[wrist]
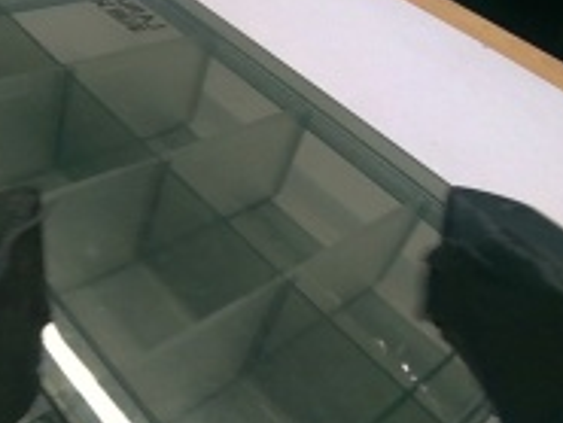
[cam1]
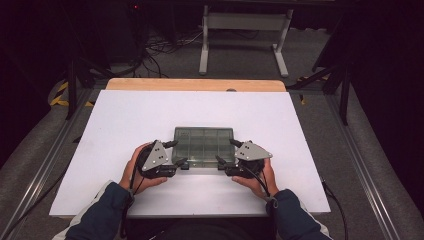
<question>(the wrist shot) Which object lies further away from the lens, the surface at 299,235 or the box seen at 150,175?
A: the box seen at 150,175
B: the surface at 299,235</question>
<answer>B</answer>
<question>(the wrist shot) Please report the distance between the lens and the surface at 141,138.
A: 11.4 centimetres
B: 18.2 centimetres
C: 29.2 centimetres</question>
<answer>B</answer>
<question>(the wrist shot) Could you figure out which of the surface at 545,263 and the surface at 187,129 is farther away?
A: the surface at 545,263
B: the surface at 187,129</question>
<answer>B</answer>
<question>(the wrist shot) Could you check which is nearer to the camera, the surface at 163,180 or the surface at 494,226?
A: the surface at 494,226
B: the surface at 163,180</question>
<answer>A</answer>
